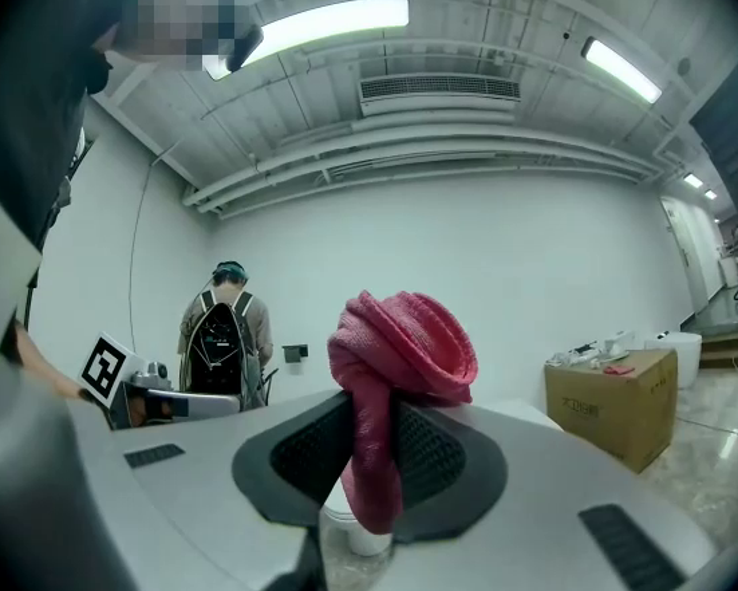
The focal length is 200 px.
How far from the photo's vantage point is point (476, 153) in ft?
5.01

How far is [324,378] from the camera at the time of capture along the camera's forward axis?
1.48 meters

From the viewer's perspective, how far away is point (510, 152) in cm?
148.9

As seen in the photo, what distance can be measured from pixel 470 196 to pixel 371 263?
1.10 meters

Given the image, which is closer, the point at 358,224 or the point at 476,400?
the point at 476,400

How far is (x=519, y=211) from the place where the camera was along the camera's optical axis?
1509mm

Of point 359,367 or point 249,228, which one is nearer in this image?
point 359,367

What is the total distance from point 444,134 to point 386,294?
4.383ft

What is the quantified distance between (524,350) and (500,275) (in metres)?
0.61

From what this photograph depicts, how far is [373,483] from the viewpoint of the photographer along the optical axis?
90 mm

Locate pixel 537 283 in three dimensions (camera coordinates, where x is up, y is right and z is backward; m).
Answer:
(0.097, 1.377, -1.364)

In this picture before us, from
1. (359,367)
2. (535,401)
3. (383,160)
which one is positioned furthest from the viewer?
(383,160)

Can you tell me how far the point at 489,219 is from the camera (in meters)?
1.53

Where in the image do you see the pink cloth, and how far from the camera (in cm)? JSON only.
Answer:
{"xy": [395, 358], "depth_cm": 8.9}

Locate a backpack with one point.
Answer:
[223,345]

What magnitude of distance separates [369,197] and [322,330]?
123.0cm

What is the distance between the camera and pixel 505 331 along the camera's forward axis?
1340 millimetres

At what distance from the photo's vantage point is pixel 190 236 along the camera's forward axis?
1.69 m

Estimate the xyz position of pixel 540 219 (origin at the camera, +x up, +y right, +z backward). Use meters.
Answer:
(0.707, 1.579, -1.462)
